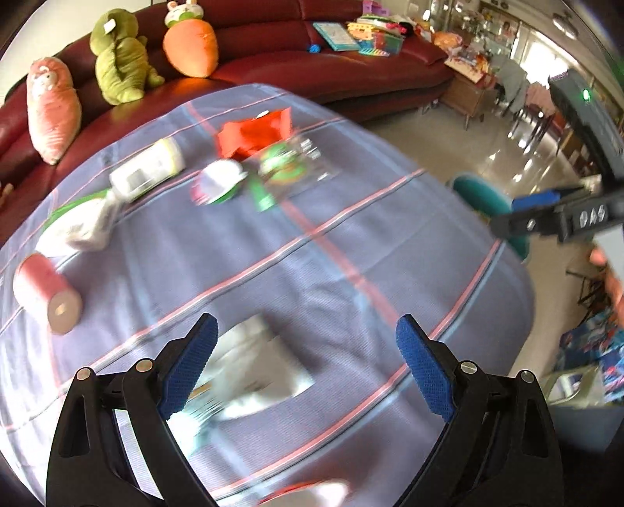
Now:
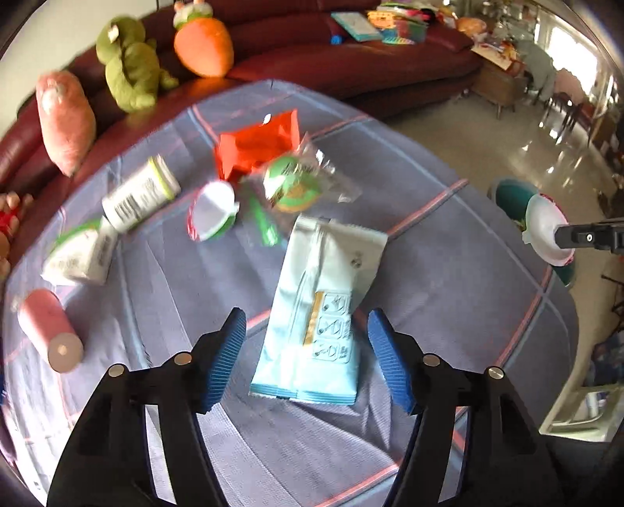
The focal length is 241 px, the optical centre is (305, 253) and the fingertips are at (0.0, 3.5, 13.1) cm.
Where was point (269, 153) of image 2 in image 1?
[265, 141]
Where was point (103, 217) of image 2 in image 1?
[110, 188]
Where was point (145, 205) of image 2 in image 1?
[152, 178]
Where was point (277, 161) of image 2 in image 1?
[272, 147]
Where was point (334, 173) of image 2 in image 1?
[317, 158]
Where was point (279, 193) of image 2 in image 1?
[274, 169]
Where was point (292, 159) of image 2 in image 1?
[285, 145]
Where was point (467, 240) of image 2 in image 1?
[423, 211]
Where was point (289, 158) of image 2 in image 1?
[283, 145]
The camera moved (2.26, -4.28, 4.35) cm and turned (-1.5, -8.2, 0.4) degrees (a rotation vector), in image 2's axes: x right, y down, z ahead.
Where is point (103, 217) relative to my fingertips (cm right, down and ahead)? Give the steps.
Match in image 1: (110, 188)
Lens distortion: noticeable, but triangulation still works here
With the camera's turn undone = (110, 188) rotated by (1.5, 8.2, -0.4) degrees = (160, 189)
Shift in x = 160 - 103 = 57 px
Pixels from centre = 160 - 305 = -145 px
Depth = (focal length * move right - pixels from centre * move ahead) / shift = (241 * 2.26 - (-145) * 4.35) / 57 = (544.66 - (-630.75)) / 57 = 1175.41 / 57 = 20.6 cm
Right of the camera ≈ -23.6 cm
Down from the camera ≈ -4.3 cm
From the fingertips = (right, down, depth) - fingertips = (-23.6, -4.3, 20.6) - (0.0, 3.5, 13.1) = (-23.6, -7.8, 7.5) cm
Is that point where the fingertips would close? no
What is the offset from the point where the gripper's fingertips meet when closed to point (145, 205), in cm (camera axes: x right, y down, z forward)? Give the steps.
Match in image 1: (152, 178)
Lens distortion: noticeable, but triangulation still works here
With the camera's turn undone = (152, 178) rotated by (1.5, 8.2, -0.4) degrees = (195, 178)
Shift in x = 195 - 145 = 50 px
Pixels from centre = 195 - 305 = -110 px
Depth = (focal length * move right - pixels from centre * move ahead) / shift = (241 * 2.26 - (-110) * 4.35) / 50 = (544.66 - (-478.5)) / 50 = 1023.16 / 50 = 20.5 cm
Right of the camera ≈ -16.4 cm
Down from the camera ≈ -5.0 cm
From the fingertips = (right, down, depth) - fingertips = (-16.4, -5.0, 20.5) - (0.0, 3.5, 13.1) = (-16.4, -8.5, 7.4) cm
Is that point where the fingertips would close? no
